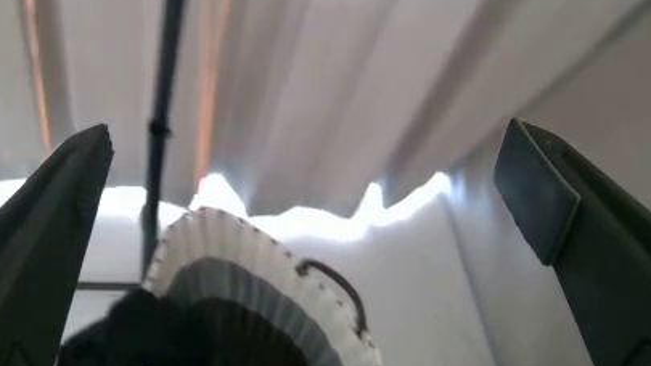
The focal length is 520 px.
1. Now determine: the spot at column 569, row 103 or the spot at column 479, row 31, which is farther from the camera?
the spot at column 569, row 103
2. I want to know how far the spot at column 315, row 87 is from the camera. Roughly is fine.
It's about 1048 mm away.
3. How far is the spot at column 212, row 353 from where the picture was taken? Roughly is fine.
Its depth is about 1134 mm.
4. Estimate the camera's range to the spot at column 362, row 151. Roughly is fine.
The depth is 1225 mm.
5. Does the spot at column 283, row 235 or the spot at column 229, row 63 sit farther from the camera?
The spot at column 283, row 235, by depth.
